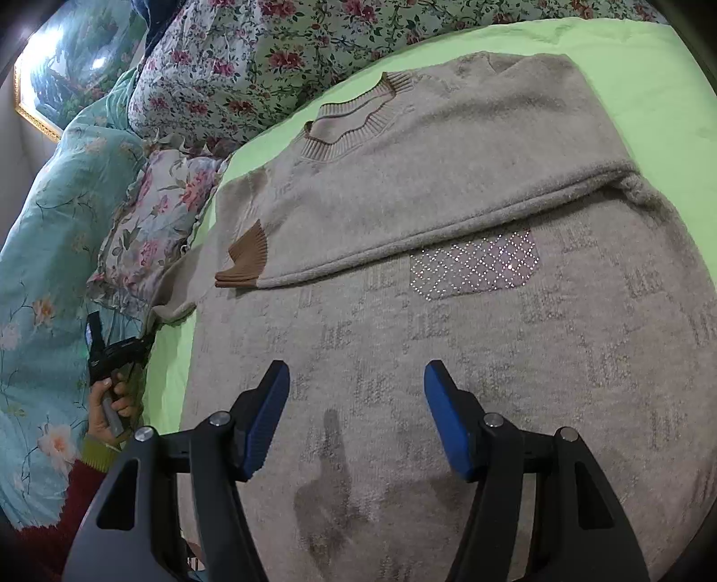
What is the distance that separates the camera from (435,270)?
0.531 ft

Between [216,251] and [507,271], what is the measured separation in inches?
14.88

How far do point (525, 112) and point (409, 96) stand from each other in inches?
4.83

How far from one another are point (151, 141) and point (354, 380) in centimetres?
71.0

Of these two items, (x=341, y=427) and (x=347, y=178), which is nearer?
(x=341, y=427)

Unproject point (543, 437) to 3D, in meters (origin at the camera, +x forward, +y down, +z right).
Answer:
(0.066, 0.047, 0.062)

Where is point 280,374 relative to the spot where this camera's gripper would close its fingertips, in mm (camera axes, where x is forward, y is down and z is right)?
(-18, -3, -33)

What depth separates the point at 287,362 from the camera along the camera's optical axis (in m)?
0.202

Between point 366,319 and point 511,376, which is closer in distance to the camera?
point 511,376

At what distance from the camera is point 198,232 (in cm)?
48.8

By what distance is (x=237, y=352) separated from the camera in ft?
0.822

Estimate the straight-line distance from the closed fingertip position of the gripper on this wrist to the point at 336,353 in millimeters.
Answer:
51

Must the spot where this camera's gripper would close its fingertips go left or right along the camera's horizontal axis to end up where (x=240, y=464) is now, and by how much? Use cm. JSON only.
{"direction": "left", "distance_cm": 3.3}

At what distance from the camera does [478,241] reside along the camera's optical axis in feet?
0.500

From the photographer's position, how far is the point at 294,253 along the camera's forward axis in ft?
0.835

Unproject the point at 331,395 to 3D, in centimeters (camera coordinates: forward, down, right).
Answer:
(16.7, 6.3, -1.5)

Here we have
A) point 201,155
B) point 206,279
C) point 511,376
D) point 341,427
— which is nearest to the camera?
point 511,376

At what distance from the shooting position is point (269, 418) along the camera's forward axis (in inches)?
3.54

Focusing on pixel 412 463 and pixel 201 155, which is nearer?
pixel 412 463

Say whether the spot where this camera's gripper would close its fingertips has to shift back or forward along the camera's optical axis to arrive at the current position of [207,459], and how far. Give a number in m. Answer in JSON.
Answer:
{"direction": "back", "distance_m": 0.072}

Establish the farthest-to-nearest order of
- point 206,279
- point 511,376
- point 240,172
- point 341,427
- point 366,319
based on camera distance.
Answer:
point 240,172
point 206,279
point 366,319
point 341,427
point 511,376

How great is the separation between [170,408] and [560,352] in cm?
44.3

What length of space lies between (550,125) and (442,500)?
258 mm

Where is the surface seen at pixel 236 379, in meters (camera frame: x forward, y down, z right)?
(0.233, 0.079, -0.111)

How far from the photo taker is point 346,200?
0.237 m

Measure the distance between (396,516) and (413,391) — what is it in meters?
0.072

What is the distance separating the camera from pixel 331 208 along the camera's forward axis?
24.5 cm
